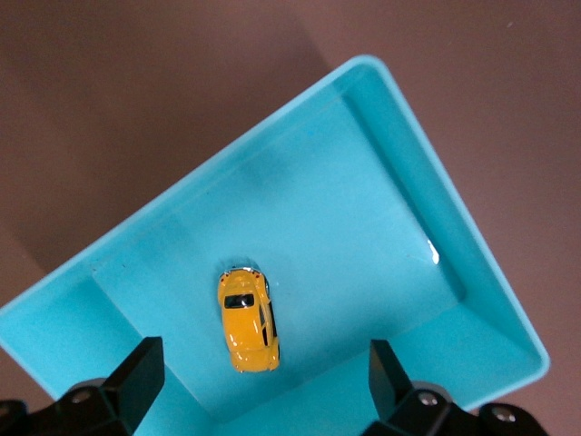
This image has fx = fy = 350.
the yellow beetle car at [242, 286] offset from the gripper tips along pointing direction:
0.15 m
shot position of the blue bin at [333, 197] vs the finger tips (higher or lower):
higher
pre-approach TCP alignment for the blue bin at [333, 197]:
right: 0.05 m, up: 0.06 m
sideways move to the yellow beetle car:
left: 0.03 m
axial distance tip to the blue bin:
0.15 m
